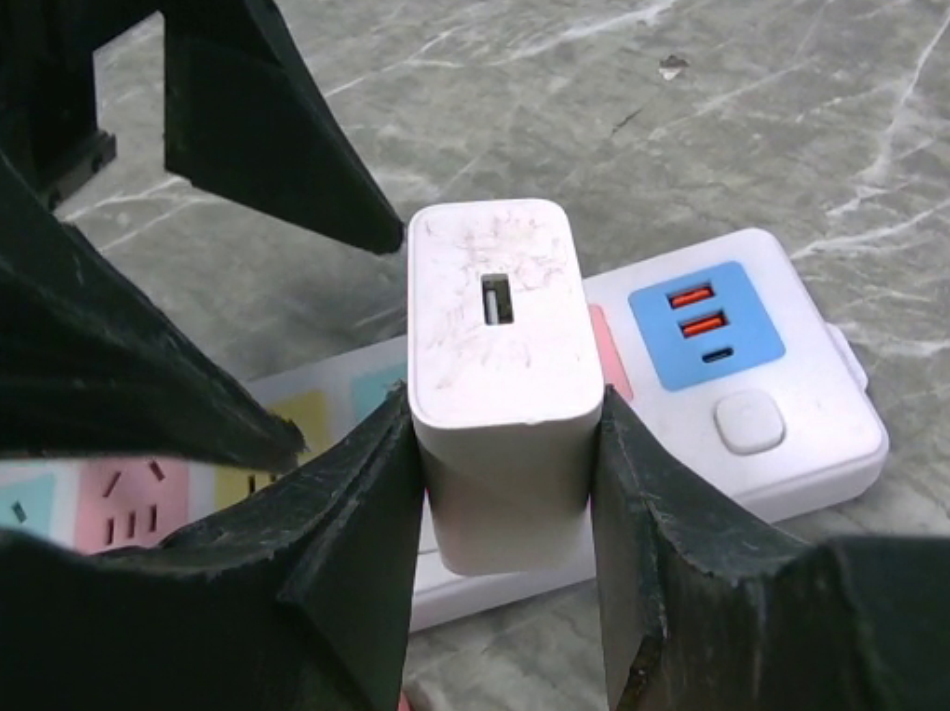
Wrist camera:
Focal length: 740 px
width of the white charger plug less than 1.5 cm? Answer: No
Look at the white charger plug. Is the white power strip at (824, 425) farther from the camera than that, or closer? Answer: Farther
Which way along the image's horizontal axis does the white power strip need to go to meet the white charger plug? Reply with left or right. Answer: Left
